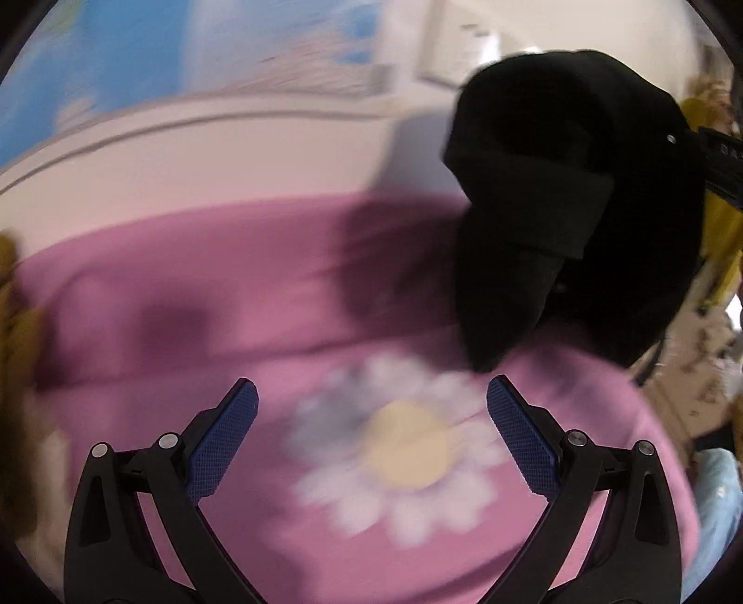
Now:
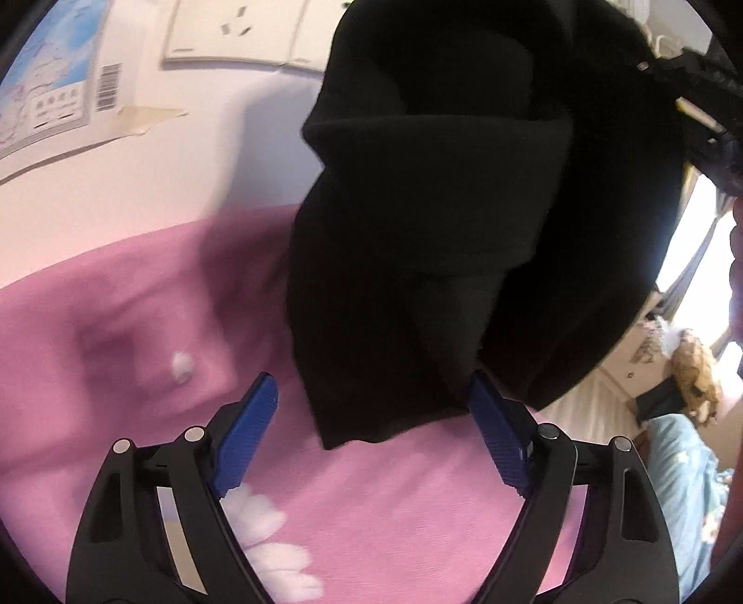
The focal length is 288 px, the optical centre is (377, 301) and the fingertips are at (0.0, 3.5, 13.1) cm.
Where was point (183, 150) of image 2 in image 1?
[417, 141]
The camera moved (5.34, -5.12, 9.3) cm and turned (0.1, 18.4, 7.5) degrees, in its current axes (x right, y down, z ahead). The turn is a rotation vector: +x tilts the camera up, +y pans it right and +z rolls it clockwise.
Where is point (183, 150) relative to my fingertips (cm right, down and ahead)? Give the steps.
Same point in image 1: (417, 141)
Lens distortion: too large to triangulate
Depth by eye ~ 14.8 cm
Right of the camera ~ -13.7 cm
Down from the camera ~ -10.7 cm
Offset = (right, down, depth) - fingertips = (-13.7, -10.7, 14.8) - (0.0, 3.5, 13.1) = (-13.7, -14.2, 1.7) cm
Would closing now pinch that exact spot? no
